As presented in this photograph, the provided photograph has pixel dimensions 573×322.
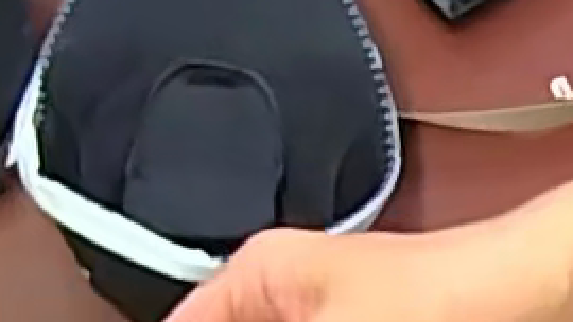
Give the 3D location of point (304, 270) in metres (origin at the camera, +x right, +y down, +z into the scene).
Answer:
(0.006, 0.035, 0.405)

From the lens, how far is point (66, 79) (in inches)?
23.07

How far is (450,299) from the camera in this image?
391mm

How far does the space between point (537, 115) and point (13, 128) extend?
0.255 meters

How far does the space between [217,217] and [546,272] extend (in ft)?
0.725

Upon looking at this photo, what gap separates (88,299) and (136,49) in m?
0.126

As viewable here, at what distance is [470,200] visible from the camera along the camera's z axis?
61.3 centimetres

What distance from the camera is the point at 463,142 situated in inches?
24.35

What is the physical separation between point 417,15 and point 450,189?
9.0 cm

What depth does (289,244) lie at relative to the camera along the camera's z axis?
1.350ft

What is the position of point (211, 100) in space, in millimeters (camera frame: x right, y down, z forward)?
(-37, -30, 608)

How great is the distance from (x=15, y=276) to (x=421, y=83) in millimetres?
222

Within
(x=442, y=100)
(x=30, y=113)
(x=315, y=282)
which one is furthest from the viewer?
(x=442, y=100)

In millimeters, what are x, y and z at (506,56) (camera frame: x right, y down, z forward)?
(110, -53, 631)

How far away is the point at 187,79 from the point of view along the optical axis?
0.610 m

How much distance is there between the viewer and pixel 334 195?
595 millimetres

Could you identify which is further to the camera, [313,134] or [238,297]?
[313,134]

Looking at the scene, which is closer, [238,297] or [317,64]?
[238,297]

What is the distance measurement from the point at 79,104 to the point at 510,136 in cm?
21.2

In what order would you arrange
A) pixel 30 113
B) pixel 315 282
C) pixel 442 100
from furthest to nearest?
1. pixel 442 100
2. pixel 30 113
3. pixel 315 282

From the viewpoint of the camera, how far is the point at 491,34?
0.630 meters

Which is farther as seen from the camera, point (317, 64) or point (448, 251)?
point (317, 64)

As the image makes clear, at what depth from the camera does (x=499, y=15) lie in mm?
631
